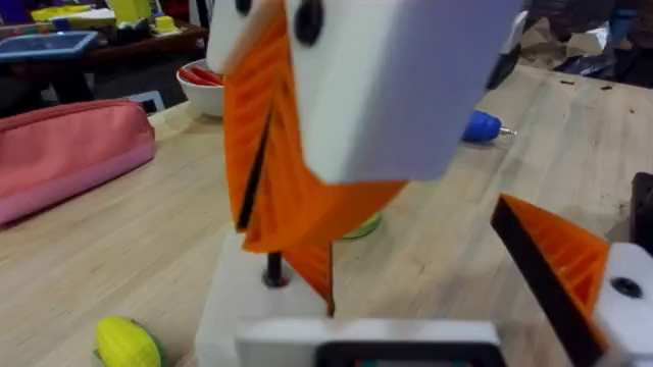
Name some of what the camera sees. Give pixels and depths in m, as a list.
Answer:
- orange wedge (556, 254): 0.109 m

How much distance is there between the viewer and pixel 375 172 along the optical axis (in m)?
0.09

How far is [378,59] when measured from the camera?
0.236 ft

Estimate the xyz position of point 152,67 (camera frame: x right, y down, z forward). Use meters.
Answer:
(-1.546, -1.080, 3.356)

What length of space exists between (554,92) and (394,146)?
804 mm

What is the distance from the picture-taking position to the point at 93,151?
0.47 meters

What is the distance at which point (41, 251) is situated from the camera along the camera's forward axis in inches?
15.56

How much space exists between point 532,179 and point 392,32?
50.3cm

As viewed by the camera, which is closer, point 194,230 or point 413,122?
point 413,122

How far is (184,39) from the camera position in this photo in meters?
1.49

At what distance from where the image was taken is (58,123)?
0.46 metres

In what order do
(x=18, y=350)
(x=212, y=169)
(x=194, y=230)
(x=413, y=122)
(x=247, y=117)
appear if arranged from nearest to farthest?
(x=413, y=122)
(x=247, y=117)
(x=18, y=350)
(x=194, y=230)
(x=212, y=169)

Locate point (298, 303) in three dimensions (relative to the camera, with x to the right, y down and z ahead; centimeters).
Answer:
(-0.9, 3.9, 12.6)

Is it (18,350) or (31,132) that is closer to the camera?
(18,350)

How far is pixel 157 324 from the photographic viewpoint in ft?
1.06

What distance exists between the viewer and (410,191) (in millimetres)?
476

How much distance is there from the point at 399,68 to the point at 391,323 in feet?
0.20

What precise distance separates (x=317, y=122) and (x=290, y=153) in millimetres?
29
